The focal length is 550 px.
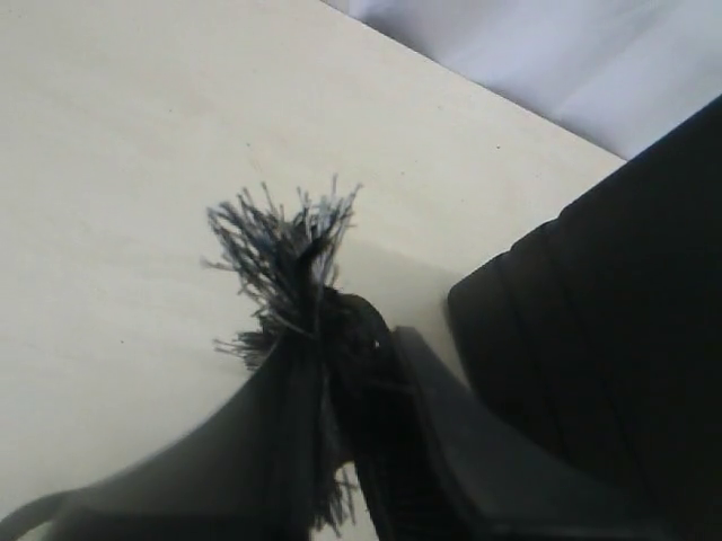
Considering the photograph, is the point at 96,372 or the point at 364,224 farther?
the point at 364,224

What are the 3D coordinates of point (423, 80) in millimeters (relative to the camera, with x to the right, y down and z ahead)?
(52, -133, 448)

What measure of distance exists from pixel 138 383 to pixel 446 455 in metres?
0.211

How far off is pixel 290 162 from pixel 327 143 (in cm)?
3.5

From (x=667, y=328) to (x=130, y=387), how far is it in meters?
0.217

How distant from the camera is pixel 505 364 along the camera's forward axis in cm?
29.3

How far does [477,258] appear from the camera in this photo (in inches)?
15.08

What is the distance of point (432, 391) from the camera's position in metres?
0.087

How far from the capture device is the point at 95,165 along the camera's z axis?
28.4cm

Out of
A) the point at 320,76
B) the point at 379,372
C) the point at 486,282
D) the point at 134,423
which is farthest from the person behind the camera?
the point at 320,76

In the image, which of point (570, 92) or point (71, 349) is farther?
point (570, 92)

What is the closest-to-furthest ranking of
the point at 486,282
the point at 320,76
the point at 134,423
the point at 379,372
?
the point at 379,372
the point at 134,423
the point at 486,282
the point at 320,76

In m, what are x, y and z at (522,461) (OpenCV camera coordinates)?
(0.020, 0.026, 0.067)

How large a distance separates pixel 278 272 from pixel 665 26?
1.408 feet

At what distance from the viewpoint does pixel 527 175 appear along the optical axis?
455mm

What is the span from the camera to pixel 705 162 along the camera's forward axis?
0.179 metres

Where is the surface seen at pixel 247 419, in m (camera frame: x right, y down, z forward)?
(-0.015, 0.024, 0.078)

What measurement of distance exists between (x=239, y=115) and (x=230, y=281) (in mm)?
113

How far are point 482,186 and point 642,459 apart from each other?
239 millimetres

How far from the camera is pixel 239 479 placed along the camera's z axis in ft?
0.200

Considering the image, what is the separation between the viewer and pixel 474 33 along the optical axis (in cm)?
44.5

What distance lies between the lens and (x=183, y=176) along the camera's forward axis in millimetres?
305

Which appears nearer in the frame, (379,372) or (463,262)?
(379,372)
